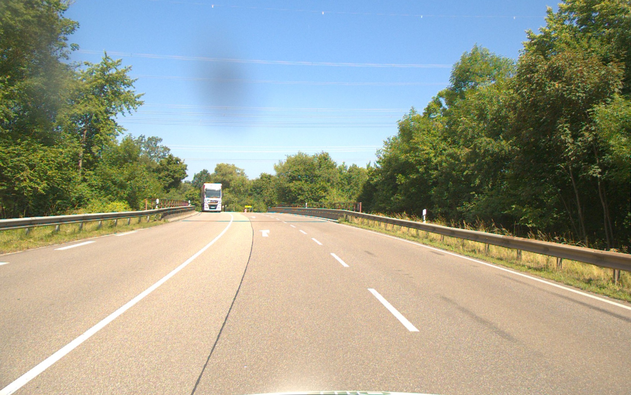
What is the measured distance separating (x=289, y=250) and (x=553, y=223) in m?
12.9

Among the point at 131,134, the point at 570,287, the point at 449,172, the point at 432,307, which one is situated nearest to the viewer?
the point at 432,307

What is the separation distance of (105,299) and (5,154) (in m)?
18.8

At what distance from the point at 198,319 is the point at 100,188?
4030cm

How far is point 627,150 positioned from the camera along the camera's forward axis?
14359mm

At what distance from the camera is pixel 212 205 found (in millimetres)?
76884

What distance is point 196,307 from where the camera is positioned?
7.34 metres

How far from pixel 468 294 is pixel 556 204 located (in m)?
14.3

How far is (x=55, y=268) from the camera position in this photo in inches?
437

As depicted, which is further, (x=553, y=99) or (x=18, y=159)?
(x=18, y=159)

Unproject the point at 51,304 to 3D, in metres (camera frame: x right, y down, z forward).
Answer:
(-3.73, 1.46, 7.36)

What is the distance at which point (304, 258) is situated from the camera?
13520 mm

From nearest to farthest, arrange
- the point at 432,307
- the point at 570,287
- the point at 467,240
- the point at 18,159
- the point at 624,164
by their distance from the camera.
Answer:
the point at 432,307
the point at 570,287
the point at 624,164
the point at 467,240
the point at 18,159

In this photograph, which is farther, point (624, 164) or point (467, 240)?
point (467, 240)

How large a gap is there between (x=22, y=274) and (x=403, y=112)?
2934 centimetres

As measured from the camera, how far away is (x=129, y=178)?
38245 mm

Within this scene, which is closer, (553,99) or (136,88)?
(553,99)

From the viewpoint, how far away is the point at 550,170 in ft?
72.7

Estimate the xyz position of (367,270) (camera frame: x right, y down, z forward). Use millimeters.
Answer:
(1030, 1567, 11557)

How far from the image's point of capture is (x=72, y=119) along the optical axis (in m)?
40.8

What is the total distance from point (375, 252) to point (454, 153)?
1579cm

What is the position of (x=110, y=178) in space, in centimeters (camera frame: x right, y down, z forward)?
(-1527, -110, 3857)

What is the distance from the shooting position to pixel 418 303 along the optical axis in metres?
7.93
